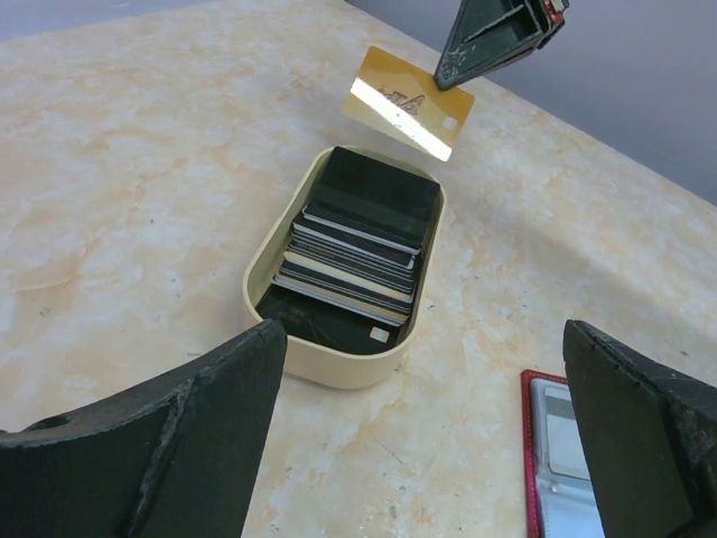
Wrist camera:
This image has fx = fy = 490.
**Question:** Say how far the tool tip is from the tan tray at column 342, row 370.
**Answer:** 12.4 cm

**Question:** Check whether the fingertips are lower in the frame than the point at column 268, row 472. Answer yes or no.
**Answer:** no

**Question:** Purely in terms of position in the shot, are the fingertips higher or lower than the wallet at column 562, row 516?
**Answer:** higher

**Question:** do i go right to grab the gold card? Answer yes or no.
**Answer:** no

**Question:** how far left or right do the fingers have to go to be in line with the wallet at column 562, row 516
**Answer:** 7.8 cm right

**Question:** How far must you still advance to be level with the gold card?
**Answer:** 23.8 cm

